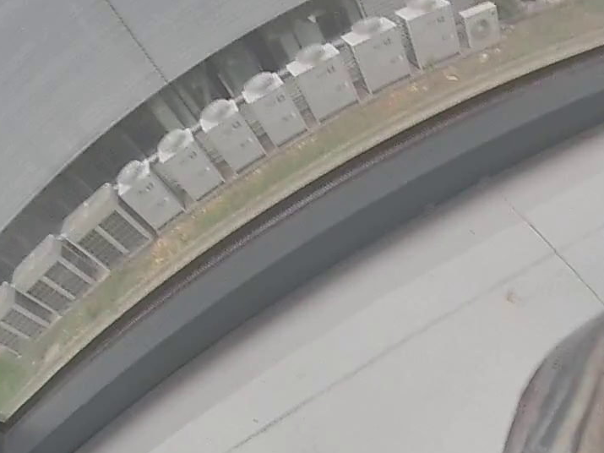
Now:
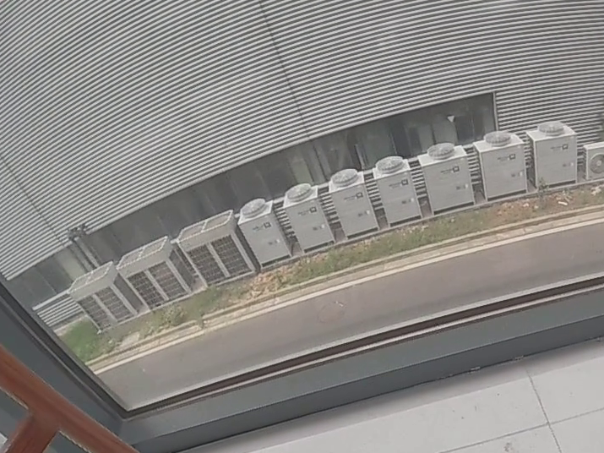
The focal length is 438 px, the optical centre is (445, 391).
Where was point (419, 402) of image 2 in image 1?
[366, 274]
